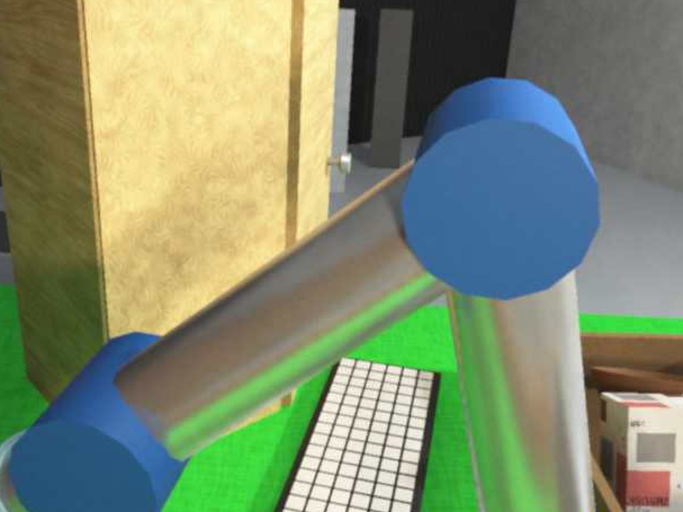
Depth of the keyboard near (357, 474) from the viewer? 74.7 centimetres
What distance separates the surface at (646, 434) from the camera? 70.3 centimetres
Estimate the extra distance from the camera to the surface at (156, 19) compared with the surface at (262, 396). 25.7 centimetres
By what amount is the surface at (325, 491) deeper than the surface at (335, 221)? 39.5 centimetres
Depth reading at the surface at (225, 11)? 63.0 centimetres
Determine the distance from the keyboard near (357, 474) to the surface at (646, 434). 26.9 centimetres
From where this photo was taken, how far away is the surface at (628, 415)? 70.1 centimetres
